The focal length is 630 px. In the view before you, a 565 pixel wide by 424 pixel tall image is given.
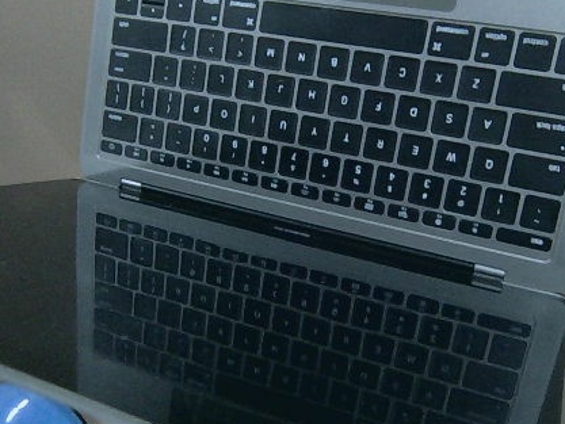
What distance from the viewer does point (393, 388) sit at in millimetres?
185

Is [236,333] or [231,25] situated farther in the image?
[231,25]

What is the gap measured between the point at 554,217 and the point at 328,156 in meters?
0.120

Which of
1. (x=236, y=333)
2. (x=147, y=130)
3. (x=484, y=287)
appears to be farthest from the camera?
(x=147, y=130)

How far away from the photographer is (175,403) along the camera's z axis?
0.164 meters

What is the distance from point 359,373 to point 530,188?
15.3 cm

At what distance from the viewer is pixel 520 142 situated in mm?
295

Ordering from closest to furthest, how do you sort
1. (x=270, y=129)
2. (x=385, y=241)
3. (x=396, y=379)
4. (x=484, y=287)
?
(x=396, y=379) → (x=484, y=287) → (x=385, y=241) → (x=270, y=129)

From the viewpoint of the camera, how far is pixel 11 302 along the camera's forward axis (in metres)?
0.217

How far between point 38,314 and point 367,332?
0.112m

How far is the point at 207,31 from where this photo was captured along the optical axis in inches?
14.33

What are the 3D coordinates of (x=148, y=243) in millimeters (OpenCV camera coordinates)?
(-63, 15, 302)

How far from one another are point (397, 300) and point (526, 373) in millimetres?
71

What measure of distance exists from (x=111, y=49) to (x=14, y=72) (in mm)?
89

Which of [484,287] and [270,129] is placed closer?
[484,287]

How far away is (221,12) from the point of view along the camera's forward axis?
14.18 inches

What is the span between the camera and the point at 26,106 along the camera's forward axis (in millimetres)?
439

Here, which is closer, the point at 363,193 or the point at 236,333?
the point at 236,333

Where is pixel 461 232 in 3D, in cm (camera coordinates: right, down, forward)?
(9.0, 1.0, 31.1)

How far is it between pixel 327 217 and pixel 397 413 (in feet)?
0.589

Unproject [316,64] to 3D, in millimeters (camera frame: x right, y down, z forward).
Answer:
(18, -79, 336)

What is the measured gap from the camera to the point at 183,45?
372 millimetres

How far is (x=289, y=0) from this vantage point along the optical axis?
341 mm
